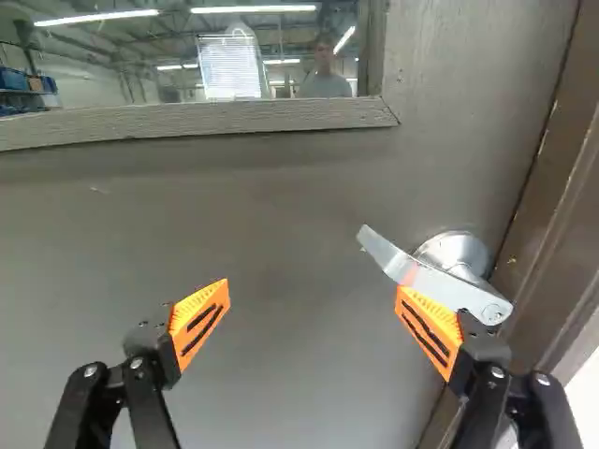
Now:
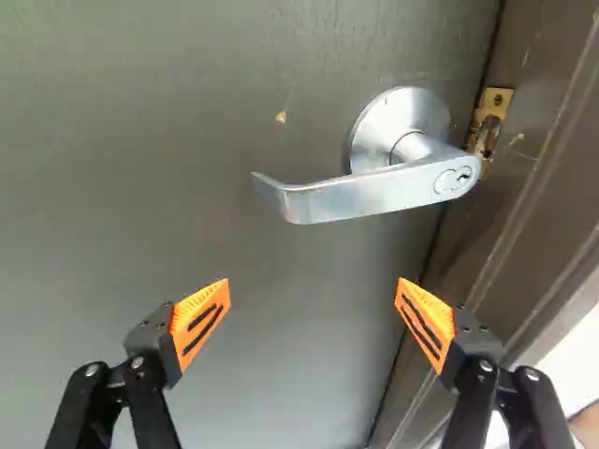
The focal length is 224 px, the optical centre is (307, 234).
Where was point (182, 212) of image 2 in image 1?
[298, 289]
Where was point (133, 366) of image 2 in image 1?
on the gripper
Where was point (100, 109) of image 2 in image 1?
[276, 240]
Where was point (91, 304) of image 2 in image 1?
[226, 342]
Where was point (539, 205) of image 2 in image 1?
[525, 304]
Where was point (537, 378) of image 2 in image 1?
on the gripper
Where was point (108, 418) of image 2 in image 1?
on the gripper
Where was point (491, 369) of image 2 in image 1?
on the gripper
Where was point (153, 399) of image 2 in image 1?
on the gripper
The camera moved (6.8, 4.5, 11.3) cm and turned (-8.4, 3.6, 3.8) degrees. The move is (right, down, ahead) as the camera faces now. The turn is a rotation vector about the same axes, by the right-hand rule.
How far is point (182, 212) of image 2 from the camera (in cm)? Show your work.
Match in image 1: (298, 289)
Lens distortion: small
Without the rotation = (298, 289) rotated by (8.4, -3.6, -3.8) degrees = (287, 256)
Parallax in x = 287 − 182 = 105 px
Pixels from centre = 287 − 307 = -20 px
Depth = (focal length × move right − pixels from centre × move ahead) / parallax = (224 × 6.8 − (-20) × 11.3) / 105 = (1523.2 − (-226)) / 105 = 1749.2 / 105 = 16.7 cm
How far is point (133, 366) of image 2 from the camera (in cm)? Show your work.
Match in image 1: it moves with the camera, so can't triangulate
Estimated depth ≈ 9.9 cm
